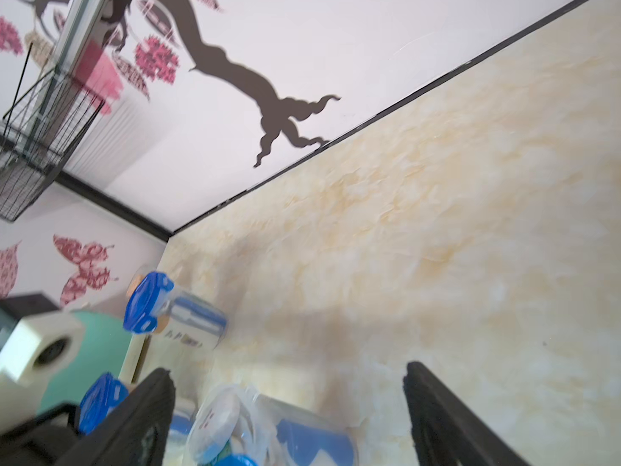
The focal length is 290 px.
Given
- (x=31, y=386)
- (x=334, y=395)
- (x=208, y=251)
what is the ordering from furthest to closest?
1. (x=208, y=251)
2. (x=334, y=395)
3. (x=31, y=386)

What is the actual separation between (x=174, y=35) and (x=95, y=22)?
13.5cm

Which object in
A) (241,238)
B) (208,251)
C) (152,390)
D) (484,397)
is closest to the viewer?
(152,390)

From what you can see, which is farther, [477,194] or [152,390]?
[477,194]

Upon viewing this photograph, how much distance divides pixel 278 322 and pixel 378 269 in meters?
0.169

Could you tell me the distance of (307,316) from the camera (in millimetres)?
402

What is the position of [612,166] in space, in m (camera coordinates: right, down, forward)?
(0.265, -0.056, 0.273)

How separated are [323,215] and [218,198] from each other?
1.337 ft

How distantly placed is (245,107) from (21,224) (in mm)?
624

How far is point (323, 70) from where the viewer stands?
1.609 feet

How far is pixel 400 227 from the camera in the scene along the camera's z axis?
1.242ft

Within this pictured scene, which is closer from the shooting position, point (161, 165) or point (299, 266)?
point (299, 266)

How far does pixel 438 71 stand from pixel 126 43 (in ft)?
1.794

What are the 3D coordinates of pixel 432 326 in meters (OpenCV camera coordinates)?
(0.120, 0.086, 0.300)

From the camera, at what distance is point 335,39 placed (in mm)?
451

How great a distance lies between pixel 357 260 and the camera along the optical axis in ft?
1.292

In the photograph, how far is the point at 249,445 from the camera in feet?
0.646

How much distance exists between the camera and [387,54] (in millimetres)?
462

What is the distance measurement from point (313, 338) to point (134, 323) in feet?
0.840

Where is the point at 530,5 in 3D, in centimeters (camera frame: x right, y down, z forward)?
(29.7, -28.7, 39.8)

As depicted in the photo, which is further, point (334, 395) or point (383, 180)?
point (383, 180)

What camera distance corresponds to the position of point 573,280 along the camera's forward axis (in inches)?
9.95

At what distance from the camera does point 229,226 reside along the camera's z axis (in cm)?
67.7
